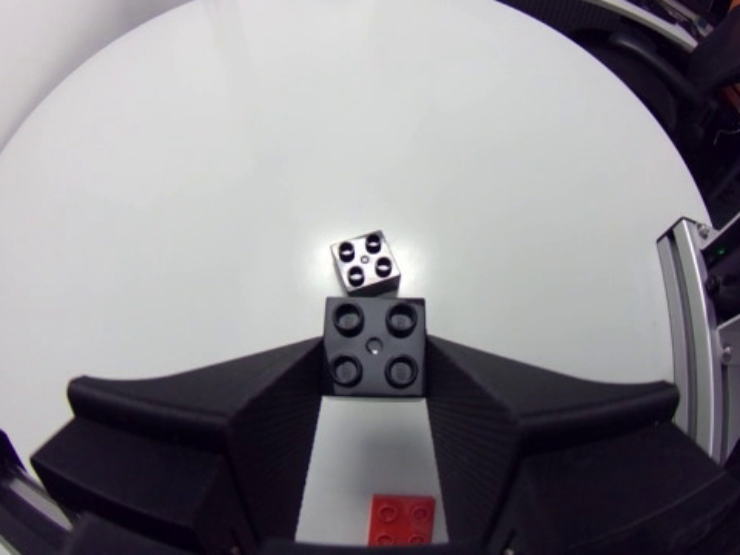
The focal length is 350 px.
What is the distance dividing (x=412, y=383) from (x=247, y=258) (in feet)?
0.51

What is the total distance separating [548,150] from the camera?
261 mm

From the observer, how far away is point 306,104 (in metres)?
0.28

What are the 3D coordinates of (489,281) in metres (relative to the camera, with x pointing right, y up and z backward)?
(0.074, -0.003, -0.210)

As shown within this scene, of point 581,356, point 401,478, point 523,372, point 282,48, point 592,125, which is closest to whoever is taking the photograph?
point 523,372

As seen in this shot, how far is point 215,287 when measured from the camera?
20.8 cm

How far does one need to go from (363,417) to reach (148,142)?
0.991 feet

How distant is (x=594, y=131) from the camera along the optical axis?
0.904 feet

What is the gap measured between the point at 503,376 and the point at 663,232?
290mm

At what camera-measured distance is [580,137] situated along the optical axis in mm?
270

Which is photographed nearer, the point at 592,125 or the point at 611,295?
the point at 611,295

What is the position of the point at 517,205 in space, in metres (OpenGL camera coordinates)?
(0.107, 0.050, -0.234)

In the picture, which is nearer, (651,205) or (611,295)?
(611,295)

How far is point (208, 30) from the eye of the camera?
371mm

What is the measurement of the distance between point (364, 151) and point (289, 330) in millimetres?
145

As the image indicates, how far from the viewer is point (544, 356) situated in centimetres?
18.8

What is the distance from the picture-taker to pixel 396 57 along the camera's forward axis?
0.32 m

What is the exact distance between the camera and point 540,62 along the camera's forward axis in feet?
1.08

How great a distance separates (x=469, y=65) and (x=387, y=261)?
0.871ft

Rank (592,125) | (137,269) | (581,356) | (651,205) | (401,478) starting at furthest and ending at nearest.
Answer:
1. (592,125)
2. (651,205)
3. (137,269)
4. (581,356)
5. (401,478)

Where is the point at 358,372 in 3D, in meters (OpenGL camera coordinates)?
(-0.003, -0.028, -0.101)

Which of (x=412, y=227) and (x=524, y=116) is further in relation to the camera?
(x=524, y=116)

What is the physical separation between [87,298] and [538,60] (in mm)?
522
